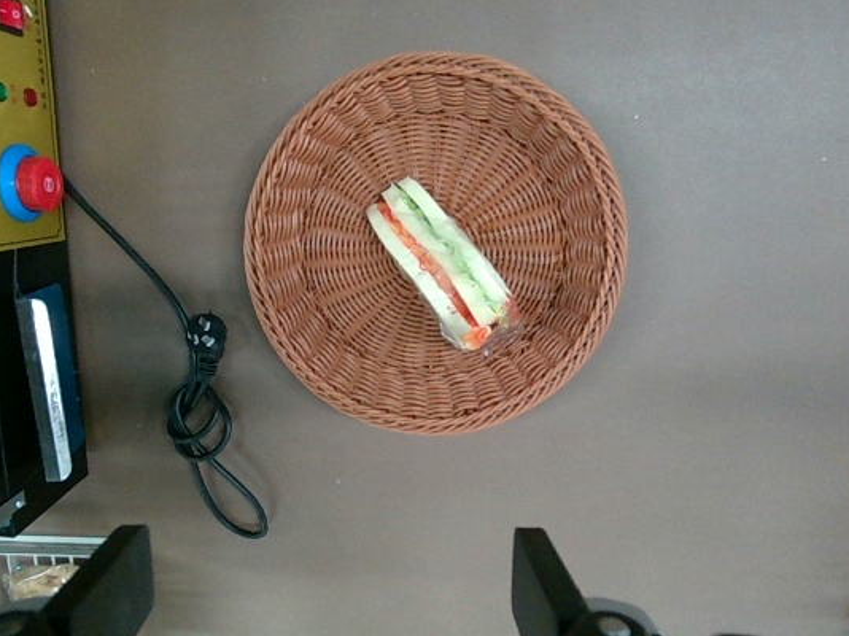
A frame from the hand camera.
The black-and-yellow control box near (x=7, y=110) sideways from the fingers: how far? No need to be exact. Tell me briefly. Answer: 26 cm to the left, approximately.
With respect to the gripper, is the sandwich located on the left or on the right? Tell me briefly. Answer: Right, as far as I can tell.
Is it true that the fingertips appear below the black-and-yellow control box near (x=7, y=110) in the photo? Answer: Yes.
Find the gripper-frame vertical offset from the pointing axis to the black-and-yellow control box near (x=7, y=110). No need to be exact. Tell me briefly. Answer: It's 17 cm up in the gripper's frame.
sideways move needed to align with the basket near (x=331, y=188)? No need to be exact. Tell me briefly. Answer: Something like 3 cm to the left.
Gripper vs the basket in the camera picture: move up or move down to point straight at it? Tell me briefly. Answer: Up, as the camera sees it.
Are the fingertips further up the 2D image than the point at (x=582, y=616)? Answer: Yes.
